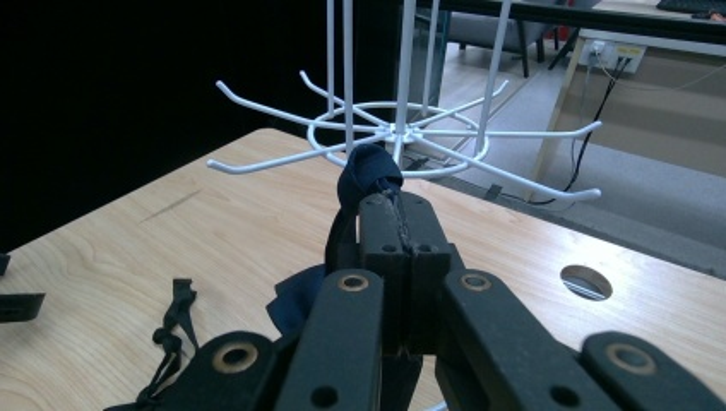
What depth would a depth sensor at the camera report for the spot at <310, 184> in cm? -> 52.8
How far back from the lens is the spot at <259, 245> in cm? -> 42.7
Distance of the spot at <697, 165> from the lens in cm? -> 117.8
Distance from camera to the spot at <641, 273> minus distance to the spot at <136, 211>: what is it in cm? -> -7.4
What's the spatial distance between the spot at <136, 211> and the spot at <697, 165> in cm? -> 154.1
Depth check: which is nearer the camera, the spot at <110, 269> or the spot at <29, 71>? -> spot at <110, 269>
